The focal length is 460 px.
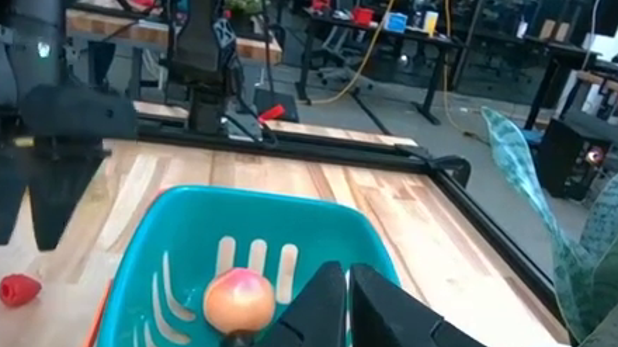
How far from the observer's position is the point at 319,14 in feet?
11.388

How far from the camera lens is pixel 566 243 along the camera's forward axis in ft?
1.023

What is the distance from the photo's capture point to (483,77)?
15.402 feet

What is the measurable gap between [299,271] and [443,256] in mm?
269

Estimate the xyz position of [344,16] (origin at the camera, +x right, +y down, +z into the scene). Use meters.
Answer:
(0.272, -1.187, 3.565)

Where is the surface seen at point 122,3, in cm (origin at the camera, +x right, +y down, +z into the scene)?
(-70.8, -64.4, 178.4)

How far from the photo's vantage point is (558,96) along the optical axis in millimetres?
3844

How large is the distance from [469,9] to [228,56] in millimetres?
3996

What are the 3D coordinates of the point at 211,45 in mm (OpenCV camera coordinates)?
(-148, -193, 710)

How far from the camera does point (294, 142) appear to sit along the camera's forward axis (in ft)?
2.934

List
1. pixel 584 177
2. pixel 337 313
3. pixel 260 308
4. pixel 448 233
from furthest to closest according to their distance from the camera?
pixel 584 177
pixel 448 233
pixel 260 308
pixel 337 313

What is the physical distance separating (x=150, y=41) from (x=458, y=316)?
154.1 centimetres

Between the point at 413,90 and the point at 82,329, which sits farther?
the point at 413,90

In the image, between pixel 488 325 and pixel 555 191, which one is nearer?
pixel 488 325

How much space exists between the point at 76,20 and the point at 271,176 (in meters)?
1.249

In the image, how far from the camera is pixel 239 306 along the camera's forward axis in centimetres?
37.9

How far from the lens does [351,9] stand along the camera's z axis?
3607mm

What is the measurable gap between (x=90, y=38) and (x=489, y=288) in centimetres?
160.3

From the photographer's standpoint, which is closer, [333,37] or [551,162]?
[551,162]

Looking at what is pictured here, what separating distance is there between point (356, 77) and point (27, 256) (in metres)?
3.529

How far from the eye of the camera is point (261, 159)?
824 millimetres

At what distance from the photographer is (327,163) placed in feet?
2.861

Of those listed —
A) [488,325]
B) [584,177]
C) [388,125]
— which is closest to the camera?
[488,325]
